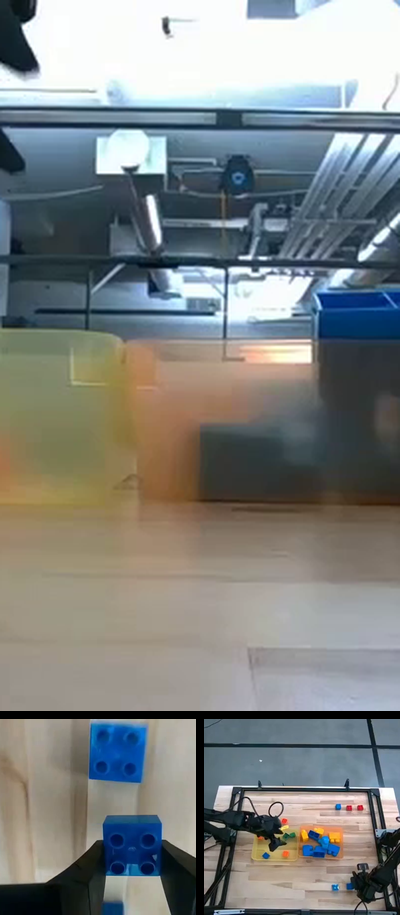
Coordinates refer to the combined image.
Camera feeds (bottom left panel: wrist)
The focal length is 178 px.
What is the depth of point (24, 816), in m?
0.133
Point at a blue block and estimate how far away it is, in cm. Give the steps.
Pixel: (133, 845)
Opposite edges: (104, 845), (161, 845)
Size in the image = 161 - 104 = 57 px
Physical size ≈ 3.0 cm
Distance from the camera = focal length · physical size / size in the image = 178 · 3.0 / 57 = 9.4 cm
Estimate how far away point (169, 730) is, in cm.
11.2
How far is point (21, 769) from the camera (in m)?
0.123
